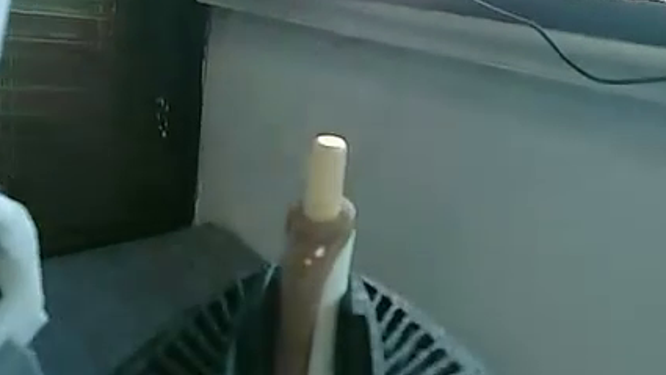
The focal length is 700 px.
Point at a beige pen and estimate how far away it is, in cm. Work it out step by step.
Position in the image: (322, 223)
Opposite edges: (277, 330), (335, 337)
Apparent size = sqrt((335 - 277)^2 + (337 - 330)^2) = 58 px
Real size ≈ 1.0 cm
Distance from the camera = focal length * real size / apparent size = 700 * 1.0 / 58 = 12.1 cm
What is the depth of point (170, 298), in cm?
59.2
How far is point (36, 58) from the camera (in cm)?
64.4
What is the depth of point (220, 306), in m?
0.116
